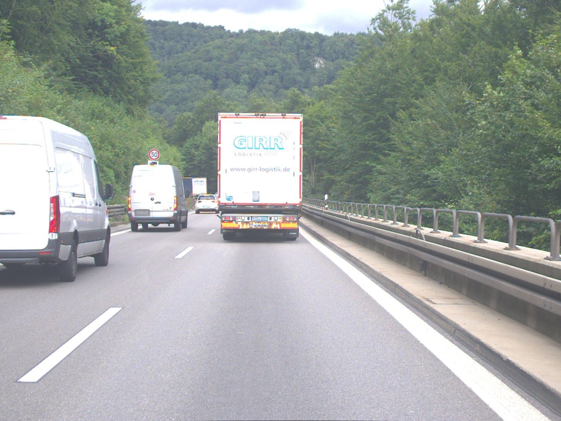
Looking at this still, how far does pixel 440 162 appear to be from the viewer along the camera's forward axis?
54511 millimetres

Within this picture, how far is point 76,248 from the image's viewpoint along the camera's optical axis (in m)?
19.1

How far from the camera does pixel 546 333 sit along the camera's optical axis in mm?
11825

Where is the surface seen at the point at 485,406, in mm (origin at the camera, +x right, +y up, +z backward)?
(1465, -1393, -8587)

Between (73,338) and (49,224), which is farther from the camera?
(49,224)

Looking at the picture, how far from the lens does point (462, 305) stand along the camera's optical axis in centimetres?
1506

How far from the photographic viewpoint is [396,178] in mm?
74510

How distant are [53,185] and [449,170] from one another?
36.6m

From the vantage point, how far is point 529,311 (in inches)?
499

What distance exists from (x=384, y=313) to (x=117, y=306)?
11.5 ft

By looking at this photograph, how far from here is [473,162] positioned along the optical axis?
48706 mm

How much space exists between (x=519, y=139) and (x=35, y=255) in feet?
58.1

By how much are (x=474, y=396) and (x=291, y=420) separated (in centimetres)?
181

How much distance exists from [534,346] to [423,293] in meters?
5.73

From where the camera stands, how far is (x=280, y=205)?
116ft

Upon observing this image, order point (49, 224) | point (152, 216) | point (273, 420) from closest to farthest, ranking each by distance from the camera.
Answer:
point (273, 420) < point (49, 224) < point (152, 216)

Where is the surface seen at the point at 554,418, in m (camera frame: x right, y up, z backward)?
(1.88, -1.41, -8.24)

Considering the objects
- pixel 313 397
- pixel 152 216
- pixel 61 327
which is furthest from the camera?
pixel 152 216

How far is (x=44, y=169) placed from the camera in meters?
17.2

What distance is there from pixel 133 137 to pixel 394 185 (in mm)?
16392

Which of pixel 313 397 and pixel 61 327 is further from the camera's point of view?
pixel 61 327

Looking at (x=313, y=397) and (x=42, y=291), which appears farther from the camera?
(x=42, y=291)

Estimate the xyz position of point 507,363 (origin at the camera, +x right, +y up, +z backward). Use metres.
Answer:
(1.95, -1.31, -10.33)
